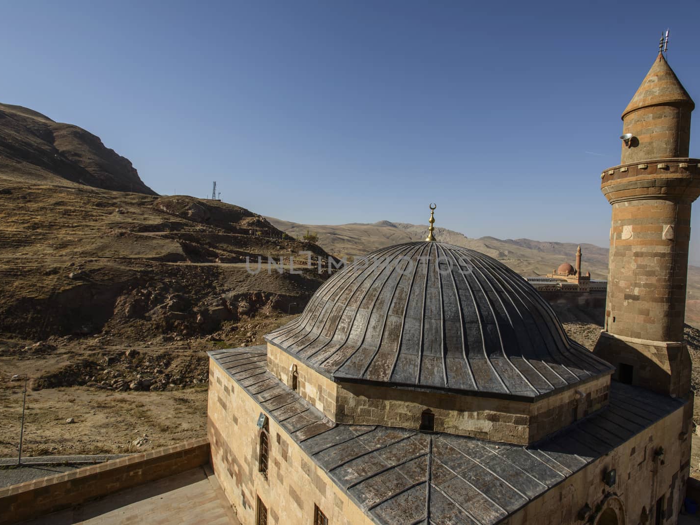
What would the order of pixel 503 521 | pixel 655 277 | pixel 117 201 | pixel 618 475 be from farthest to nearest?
1. pixel 117 201
2. pixel 655 277
3. pixel 618 475
4. pixel 503 521

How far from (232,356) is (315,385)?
4.72 metres

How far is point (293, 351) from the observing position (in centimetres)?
826

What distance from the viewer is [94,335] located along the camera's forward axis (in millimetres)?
23728

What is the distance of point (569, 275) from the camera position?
4115cm

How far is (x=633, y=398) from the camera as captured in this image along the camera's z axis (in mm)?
8663

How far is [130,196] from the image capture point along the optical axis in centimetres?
5032

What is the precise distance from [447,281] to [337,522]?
479 cm

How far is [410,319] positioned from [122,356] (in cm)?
2075

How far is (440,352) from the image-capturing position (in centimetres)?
697

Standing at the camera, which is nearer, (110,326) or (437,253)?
(437,253)

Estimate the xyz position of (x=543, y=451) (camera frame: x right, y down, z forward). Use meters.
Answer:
(3.29, 3.22, 6.13)

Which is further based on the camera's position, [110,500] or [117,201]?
[117,201]

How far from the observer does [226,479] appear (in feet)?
33.7

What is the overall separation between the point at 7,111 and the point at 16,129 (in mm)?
15362

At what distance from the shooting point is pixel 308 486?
20.2 feet

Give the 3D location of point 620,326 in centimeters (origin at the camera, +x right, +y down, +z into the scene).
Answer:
(745, 176, 990)

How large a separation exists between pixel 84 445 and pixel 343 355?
41.7 ft

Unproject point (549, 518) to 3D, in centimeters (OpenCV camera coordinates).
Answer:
(299, 384, 539)

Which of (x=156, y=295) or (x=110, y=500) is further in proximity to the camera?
(x=156, y=295)

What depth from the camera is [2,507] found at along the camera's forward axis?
881cm

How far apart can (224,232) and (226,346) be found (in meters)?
26.0

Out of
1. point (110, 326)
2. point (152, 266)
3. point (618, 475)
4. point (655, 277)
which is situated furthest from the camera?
point (152, 266)
